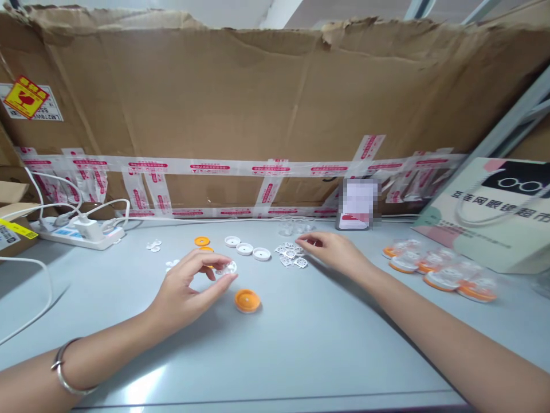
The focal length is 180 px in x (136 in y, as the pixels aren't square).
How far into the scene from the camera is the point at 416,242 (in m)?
0.466

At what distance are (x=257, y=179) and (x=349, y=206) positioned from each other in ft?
0.807

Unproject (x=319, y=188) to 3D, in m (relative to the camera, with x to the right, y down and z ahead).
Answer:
(0.103, -0.058, 0.506)

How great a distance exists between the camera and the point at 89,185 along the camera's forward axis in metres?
0.318

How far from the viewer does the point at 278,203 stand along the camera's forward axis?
0.519m

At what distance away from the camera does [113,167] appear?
305 mm

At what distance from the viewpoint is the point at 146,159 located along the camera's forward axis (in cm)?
31.4

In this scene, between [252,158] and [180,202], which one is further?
[180,202]

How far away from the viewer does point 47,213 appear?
30.6 cm

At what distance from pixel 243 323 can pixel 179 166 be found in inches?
14.48

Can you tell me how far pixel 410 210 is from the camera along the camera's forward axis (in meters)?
0.705

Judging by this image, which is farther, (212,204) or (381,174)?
(381,174)

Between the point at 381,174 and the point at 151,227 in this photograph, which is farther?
the point at 381,174

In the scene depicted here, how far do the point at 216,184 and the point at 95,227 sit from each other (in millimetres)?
279

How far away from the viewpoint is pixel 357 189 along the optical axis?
521 mm

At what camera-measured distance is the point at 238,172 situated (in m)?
0.392

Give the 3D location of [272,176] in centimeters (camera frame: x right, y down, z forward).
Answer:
(-0.8, -9.1, 42.6)

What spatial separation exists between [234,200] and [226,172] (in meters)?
0.114

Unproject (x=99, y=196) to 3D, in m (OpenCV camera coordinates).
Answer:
(-0.406, -0.031, 0.326)

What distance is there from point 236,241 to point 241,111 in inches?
13.26

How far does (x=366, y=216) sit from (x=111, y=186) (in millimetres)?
623
